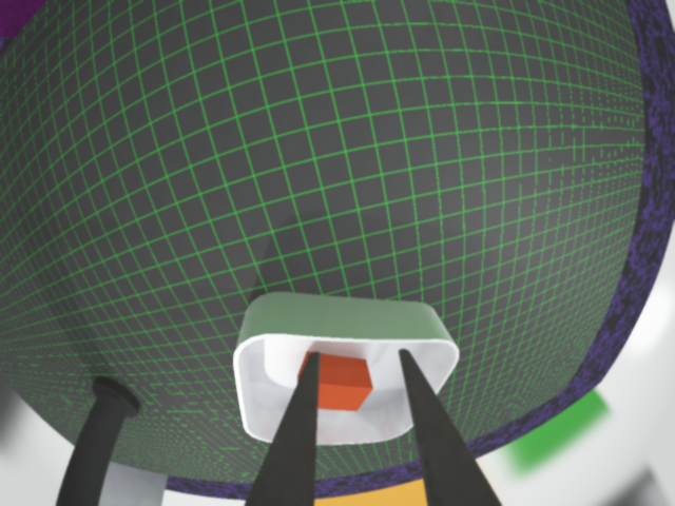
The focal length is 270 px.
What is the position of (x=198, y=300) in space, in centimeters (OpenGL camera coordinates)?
(-12.9, -4.5, -22.3)

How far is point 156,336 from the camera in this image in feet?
0.781

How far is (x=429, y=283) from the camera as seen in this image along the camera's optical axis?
24.0cm

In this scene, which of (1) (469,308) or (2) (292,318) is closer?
(2) (292,318)

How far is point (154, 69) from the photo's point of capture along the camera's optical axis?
13.3cm

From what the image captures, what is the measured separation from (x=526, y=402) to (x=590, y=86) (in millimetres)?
613

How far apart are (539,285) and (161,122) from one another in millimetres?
423

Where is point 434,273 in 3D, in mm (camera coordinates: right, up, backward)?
(89, -19, -236)

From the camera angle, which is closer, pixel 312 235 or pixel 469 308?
pixel 312 235

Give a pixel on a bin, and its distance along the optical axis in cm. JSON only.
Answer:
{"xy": [336, 324], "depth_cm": 20.1}

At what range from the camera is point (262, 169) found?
18.0cm

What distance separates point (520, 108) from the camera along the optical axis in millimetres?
173

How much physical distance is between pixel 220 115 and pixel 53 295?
32.5cm

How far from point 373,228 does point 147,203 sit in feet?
0.620

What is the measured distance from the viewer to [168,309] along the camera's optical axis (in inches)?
8.81

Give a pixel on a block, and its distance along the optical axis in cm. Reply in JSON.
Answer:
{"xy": [342, 382], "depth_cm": 23.4}

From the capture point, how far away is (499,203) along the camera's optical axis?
212mm

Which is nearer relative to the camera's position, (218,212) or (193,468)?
(218,212)

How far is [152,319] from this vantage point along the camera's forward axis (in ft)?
0.747
